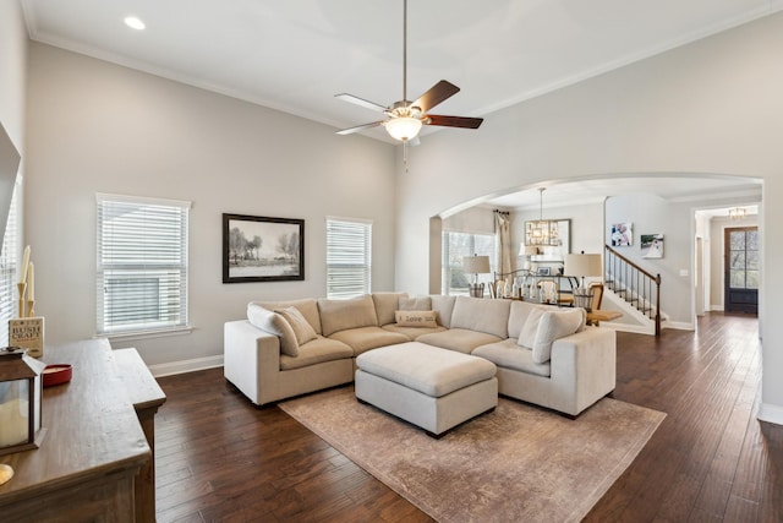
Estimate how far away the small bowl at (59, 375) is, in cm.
161.8
